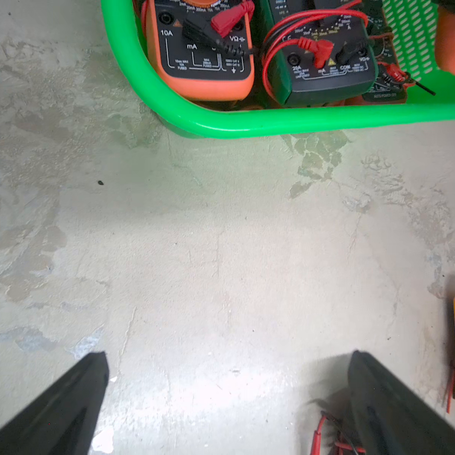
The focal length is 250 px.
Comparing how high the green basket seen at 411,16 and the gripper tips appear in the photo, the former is higher.
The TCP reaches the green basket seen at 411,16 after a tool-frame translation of 21.8 cm right, 15.7 cm up and 31.4 cm forward.
